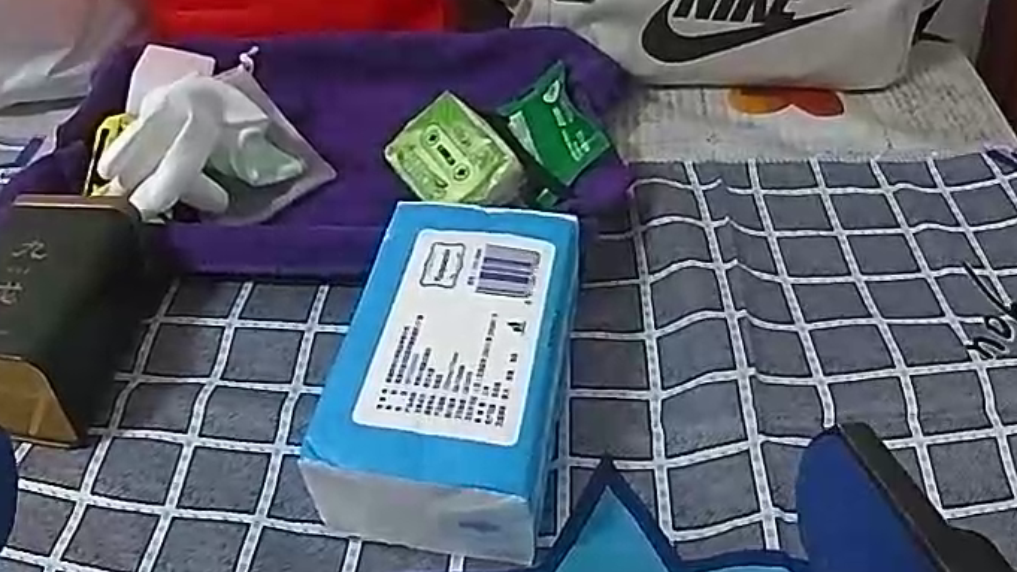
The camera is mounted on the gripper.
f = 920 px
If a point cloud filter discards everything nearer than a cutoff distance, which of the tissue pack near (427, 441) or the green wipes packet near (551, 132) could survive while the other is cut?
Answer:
the green wipes packet
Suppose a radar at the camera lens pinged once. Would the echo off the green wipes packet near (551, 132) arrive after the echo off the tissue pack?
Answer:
yes
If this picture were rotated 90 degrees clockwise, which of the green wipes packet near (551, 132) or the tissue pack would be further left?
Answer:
the tissue pack
